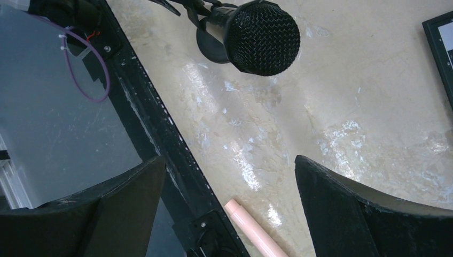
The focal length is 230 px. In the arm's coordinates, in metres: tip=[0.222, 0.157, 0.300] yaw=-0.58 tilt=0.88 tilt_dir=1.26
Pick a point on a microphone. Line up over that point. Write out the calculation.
Microphone: pixel (247, 33)
Where the gripper would land: (277, 149)
Offset right in the image ~ 0.014 m (measured parallel to the ground, though from here the point appears left of the landing spot)
Offset up in the image ~ 0.088 m
Image right, in the arm's axes = (cos(yaw), sin(yaw)) = (cos(-0.58), sin(-0.58)) = (0.836, -0.548)
Image up, in the arm's axes = (-sin(yaw), cos(yaw)) = (0.548, 0.836)
Move = offset right * image right + offset up * image up = 0.014 * (0.836, -0.548) + 0.088 * (0.548, 0.836) = (0.060, 0.066) m
New position = tip + move = (0.222, 0.157) + (0.060, 0.066) = (0.282, 0.223) m
Distance to move = sqrt(0.060**2 + 0.066**2) = 0.089 m
Lined up to begin with (within 0.02 m)? 0.089 >= 0.02, so no
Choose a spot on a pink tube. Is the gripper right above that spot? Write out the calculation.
Pink tube: pixel (254, 232)
Where the gripper would land: (277, 149)
Offset right in the image ~ -0.042 m
Offset up in the image ~ -0.149 m
Image right, in the arm's axes = (cos(yaw), sin(yaw)) = (cos(-0.58), sin(-0.58)) = (0.836, -0.548)
Image up, in the arm's axes = (-sin(yaw), cos(yaw)) = (0.548, 0.836)
Move = offset right * image right + offset up * image up = -0.042 * (0.836, -0.548) + (-0.149) * (0.548, 0.836) = (-0.117, -0.102) m
New position = tip + move = (0.222, 0.157) + (-0.117, -0.102) = (0.105, 0.055) m
Distance to move = sqrt((-0.117)**2 + (-0.102)**2) = 0.155 m
Lined up (within 0.02 m)? 0.155 >= 0.02, so no
